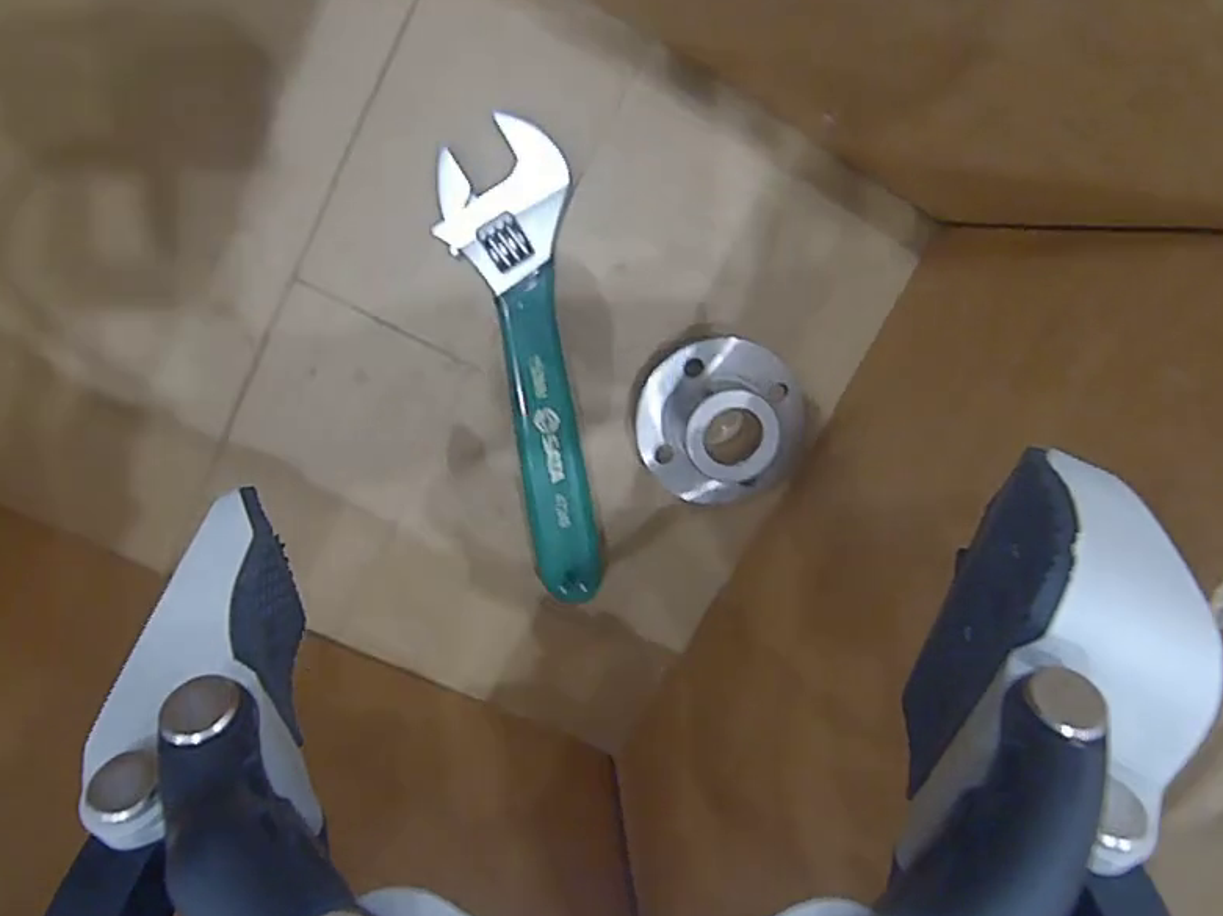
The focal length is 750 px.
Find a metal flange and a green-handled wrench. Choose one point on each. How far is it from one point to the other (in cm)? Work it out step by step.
Metal flange: at (677, 434), depth ~ 23.8 cm
Green-handled wrench: at (531, 401), depth ~ 23.8 cm
Offset across the image ~ 4.7 cm
Depth offset = 23.8 - 23.8 = 0.0 cm
Distance = sqrt(offset across the image**2 + depth offset**2) = sqrt(4.7**2 + 0.0**2) = 4.7 cm
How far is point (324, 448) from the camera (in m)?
0.25
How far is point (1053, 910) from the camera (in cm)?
6.3
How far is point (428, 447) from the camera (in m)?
0.25
